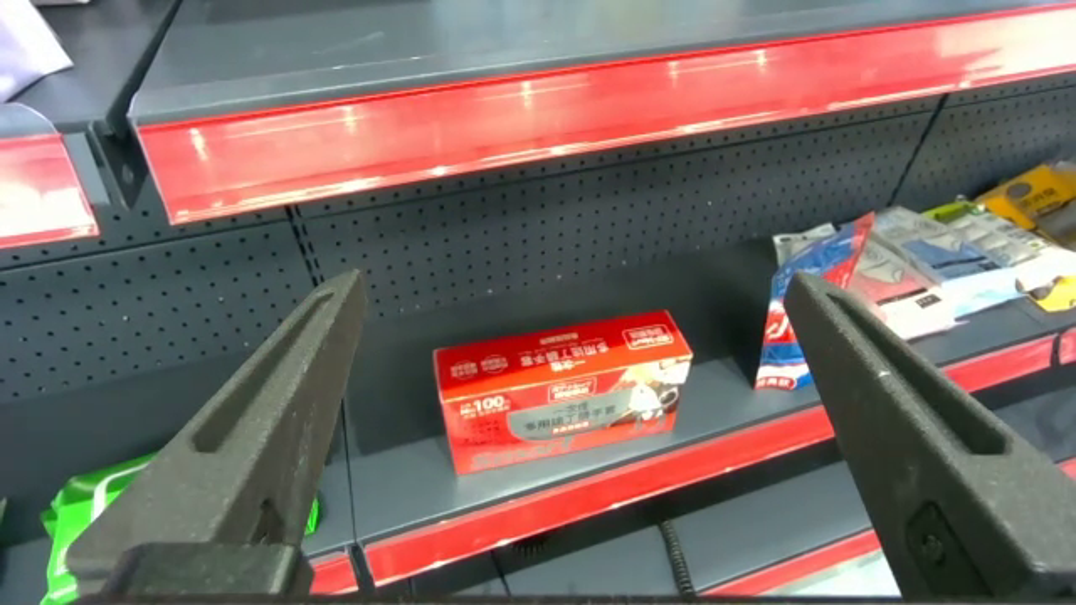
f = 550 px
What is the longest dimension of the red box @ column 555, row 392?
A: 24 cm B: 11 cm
A
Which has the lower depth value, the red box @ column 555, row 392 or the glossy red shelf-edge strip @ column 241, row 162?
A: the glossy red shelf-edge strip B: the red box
A
